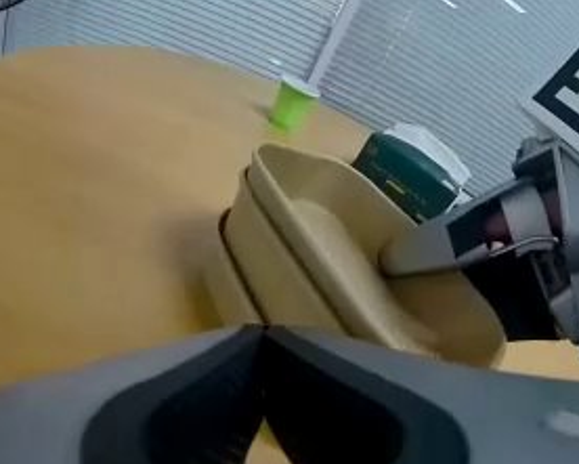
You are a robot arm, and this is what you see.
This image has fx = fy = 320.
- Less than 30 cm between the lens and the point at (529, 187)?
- Yep.
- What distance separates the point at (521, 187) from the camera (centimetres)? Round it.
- Approx. 15 cm.
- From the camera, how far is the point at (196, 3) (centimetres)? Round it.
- Approx. 71 cm.
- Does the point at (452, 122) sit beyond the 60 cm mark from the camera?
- Yep.
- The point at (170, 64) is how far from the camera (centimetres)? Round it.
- Approx. 50 cm.
